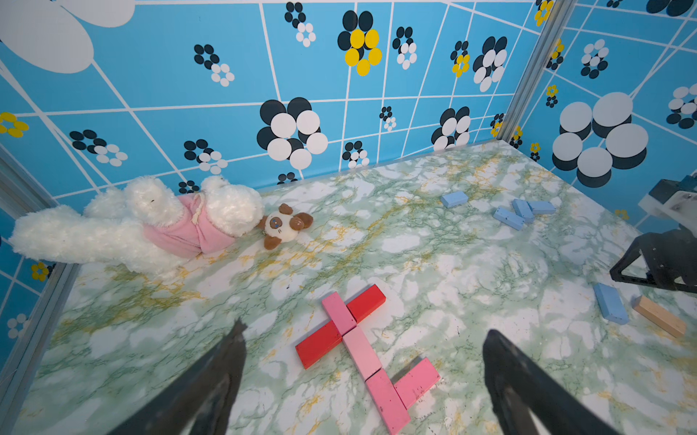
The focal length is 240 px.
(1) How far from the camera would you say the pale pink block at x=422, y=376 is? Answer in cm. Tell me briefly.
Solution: 33.3 cm, roughly.
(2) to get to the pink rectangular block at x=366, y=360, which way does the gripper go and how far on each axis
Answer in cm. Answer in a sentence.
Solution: Move 0.9 cm right, 25.3 cm down and 15.3 cm forward.
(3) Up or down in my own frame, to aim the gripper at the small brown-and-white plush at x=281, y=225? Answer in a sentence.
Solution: For pointing at the small brown-and-white plush at x=281, y=225, the required vertical shift in the gripper frame is down.
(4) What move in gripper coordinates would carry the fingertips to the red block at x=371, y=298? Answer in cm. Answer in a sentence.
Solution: In the gripper's own frame, the offset from the fingertips to the red block at x=371, y=298 is 2.0 cm right, 22.6 cm down and 23.5 cm forward.
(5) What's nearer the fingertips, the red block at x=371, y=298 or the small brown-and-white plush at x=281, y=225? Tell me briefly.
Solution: Should be the red block.
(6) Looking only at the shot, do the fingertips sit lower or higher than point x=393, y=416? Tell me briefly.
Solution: In the shot, the fingertips appear higher than point x=393, y=416.
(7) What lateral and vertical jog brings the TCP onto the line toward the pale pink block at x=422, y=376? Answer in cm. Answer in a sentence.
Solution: The move is 8.5 cm right and 26.0 cm down.
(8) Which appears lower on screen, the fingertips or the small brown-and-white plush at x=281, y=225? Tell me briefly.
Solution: In the image, the fingertips appear lower than the small brown-and-white plush at x=281, y=225.
